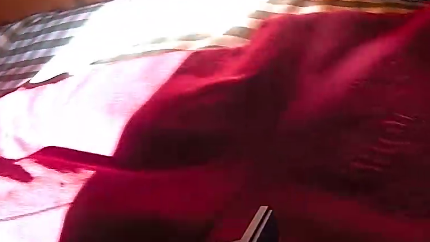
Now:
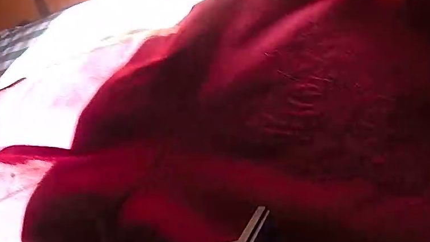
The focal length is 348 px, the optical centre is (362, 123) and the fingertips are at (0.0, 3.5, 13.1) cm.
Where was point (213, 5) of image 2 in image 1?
[287, 25]
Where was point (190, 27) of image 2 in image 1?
[266, 47]
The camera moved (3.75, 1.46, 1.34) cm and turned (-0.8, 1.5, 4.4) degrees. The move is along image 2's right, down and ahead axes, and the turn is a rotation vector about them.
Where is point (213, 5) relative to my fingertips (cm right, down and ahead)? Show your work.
Same point in image 1: (287, 25)
Lens distortion: too large to triangulate
Depth by eye ≈ 21.3 cm
Right of the camera ≈ -10.2 cm
Down from the camera ≈ -8.1 cm
From the fingertips = (right, down, depth) - fingertips = (-10.2, -8.1, 21.3) - (0.0, 3.5, 13.1) = (-10.2, -11.6, 8.2) cm
Is that point where the fingertips would close? no
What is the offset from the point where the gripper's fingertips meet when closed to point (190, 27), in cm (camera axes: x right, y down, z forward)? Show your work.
Same point in image 1: (266, 47)
Lens distortion: too large to triangulate
Depth by eye ≈ 19.7 cm
Right of the camera ≈ -11.0 cm
Down from the camera ≈ -6.1 cm
From the fingertips = (right, down, depth) - fingertips = (-11.0, -6.1, 19.7) - (0.0, 3.5, 13.1) = (-11.0, -9.6, 6.6) cm
Is that point where the fingertips would close? no
